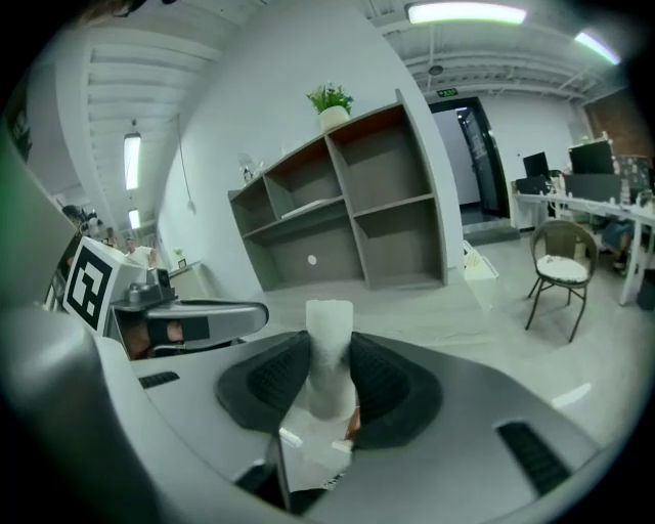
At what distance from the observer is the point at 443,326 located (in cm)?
27.7

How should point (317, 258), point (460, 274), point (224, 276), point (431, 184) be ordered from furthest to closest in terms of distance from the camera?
point (224, 276) > point (317, 258) > point (460, 274) > point (431, 184)

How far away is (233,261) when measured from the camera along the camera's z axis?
1.14 metres

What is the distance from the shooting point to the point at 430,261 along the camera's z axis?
51.1 centimetres

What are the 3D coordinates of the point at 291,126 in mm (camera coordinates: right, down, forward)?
(-171, -595, 555)

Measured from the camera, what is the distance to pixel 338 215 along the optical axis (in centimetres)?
61.6

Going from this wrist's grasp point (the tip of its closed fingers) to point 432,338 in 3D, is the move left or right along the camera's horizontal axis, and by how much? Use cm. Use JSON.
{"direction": "right", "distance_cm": 21.8}

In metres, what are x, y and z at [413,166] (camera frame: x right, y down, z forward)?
(0.282, -0.311, 0.433)

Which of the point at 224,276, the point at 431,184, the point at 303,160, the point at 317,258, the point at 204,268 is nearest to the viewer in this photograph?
the point at 431,184

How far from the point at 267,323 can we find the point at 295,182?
59.7cm

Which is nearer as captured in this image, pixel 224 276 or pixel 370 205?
pixel 370 205

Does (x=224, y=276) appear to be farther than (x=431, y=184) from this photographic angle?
Yes

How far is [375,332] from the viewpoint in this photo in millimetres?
339

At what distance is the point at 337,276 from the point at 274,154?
66.9 cm

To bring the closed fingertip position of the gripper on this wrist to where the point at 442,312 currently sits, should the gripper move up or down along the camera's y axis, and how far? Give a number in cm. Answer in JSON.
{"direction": "down", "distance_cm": 7.6}

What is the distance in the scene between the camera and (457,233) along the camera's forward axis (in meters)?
0.44

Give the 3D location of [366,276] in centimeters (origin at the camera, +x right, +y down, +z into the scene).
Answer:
(12.8, 5.9, 51.7)

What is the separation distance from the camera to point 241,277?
1.16 meters

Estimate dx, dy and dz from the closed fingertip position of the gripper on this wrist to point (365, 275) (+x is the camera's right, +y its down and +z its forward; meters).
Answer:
(0.131, 0.002, 0.410)

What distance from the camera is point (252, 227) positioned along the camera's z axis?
2.670ft

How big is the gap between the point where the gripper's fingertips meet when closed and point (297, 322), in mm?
405

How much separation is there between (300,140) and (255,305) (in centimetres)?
70.6

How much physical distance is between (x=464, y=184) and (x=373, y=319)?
3867mm

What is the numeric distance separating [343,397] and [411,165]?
60.1 cm

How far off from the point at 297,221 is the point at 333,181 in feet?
0.83

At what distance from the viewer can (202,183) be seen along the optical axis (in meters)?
1.03
